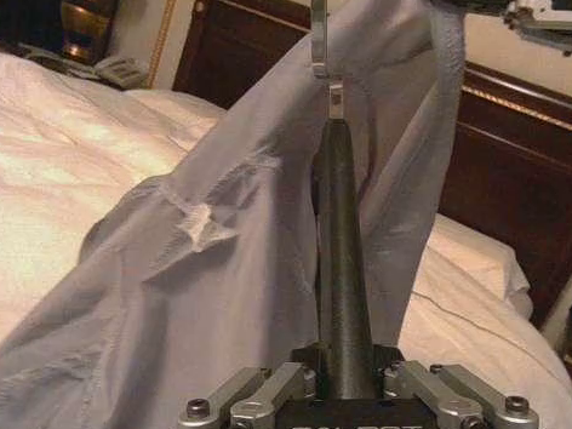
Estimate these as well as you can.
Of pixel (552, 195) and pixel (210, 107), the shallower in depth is pixel (552, 195).
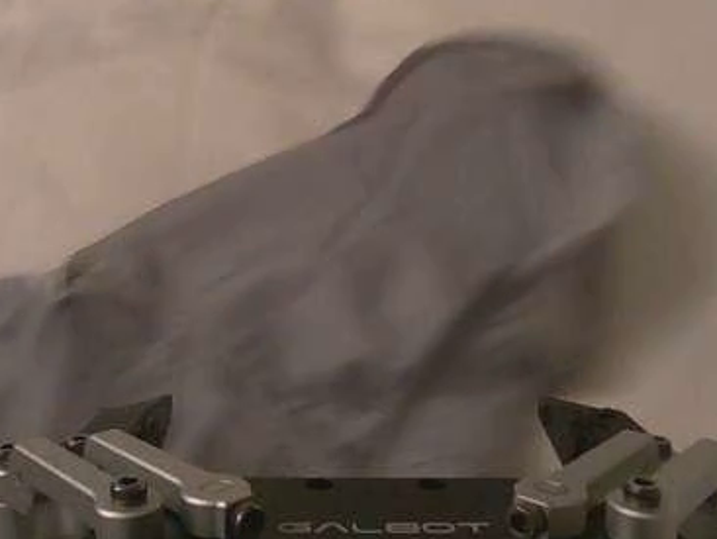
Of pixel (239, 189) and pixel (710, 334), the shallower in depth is pixel (710, 334).
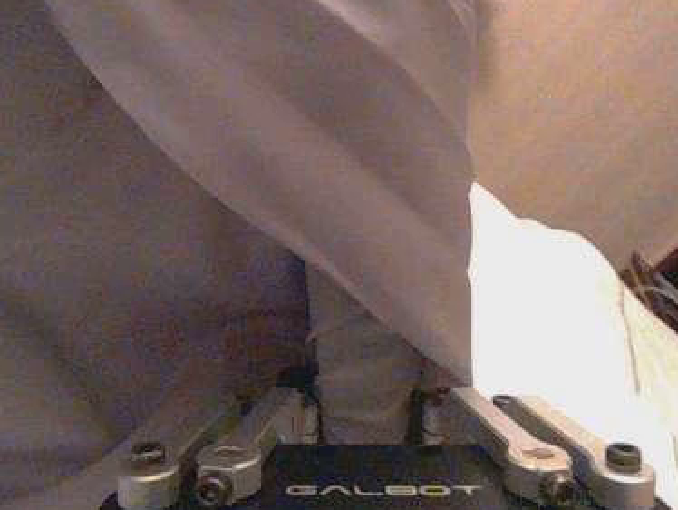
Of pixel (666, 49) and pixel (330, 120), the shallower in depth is pixel (330, 120).
